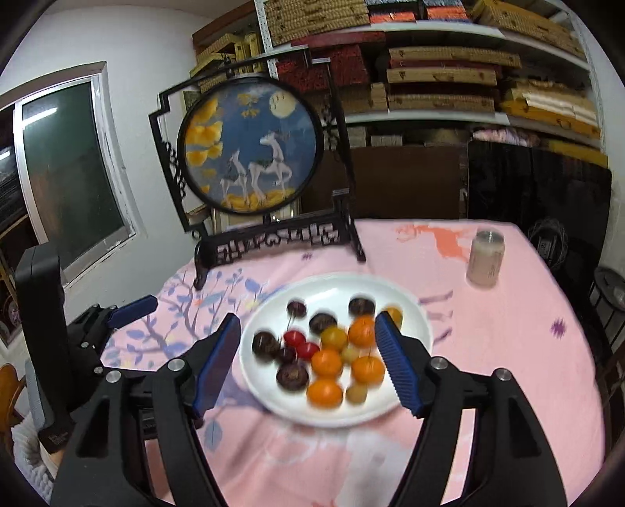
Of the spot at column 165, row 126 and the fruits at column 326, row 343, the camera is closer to the fruits at column 326, row 343.
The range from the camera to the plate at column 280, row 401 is 0.242 metres.
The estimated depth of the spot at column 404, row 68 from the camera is 0.775 metres.
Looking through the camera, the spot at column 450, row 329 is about 0.294 metres away.
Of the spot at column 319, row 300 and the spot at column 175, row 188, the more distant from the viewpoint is the spot at column 175, row 188.
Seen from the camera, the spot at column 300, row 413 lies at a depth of 0.226 metres.
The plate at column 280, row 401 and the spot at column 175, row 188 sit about 0.478 metres from each other.
